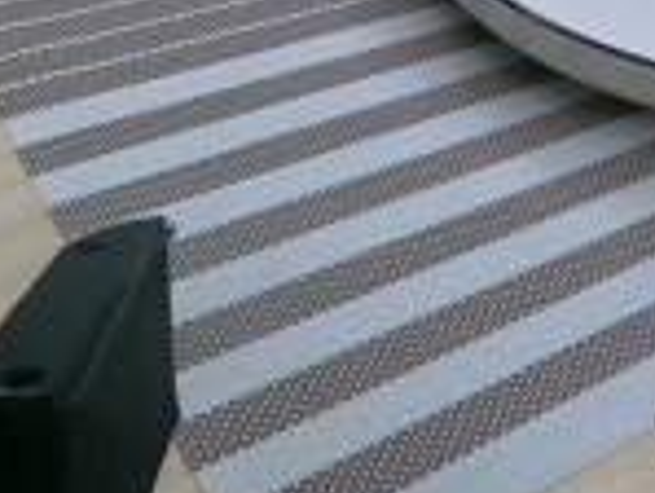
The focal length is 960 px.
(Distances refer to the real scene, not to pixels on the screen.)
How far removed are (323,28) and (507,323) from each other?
120 mm

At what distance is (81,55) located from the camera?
275 millimetres

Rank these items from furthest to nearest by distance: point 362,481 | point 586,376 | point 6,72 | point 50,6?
point 50,6, point 6,72, point 586,376, point 362,481

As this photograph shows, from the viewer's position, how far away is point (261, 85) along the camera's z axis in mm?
276

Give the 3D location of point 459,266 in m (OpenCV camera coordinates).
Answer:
(0.033, 0.005, 0.238)

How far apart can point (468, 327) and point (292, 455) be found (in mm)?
55

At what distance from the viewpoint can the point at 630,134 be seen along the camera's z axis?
0.928 ft

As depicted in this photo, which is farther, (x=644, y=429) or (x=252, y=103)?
(x=252, y=103)

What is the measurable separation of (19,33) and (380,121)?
10.8cm

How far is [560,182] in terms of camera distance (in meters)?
0.264

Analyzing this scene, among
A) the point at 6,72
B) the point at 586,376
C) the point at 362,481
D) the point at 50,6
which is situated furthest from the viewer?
the point at 50,6

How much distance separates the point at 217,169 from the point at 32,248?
0.169ft

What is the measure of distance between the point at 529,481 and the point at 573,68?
0.121 meters

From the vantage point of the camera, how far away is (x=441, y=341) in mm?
223

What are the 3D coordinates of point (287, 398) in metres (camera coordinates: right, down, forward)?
(-0.008, 0.033, 0.207)

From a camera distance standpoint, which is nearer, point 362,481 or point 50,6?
point 362,481

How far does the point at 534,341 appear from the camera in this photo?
8.90 inches

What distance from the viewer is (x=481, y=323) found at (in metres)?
0.227

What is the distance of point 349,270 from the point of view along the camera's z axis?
233 mm

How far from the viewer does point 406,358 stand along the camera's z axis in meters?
0.218

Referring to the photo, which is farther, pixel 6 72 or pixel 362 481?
pixel 6 72

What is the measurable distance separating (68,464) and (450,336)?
0.525ft

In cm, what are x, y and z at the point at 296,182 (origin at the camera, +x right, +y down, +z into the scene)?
(-0.8, -1.7, 25.1)
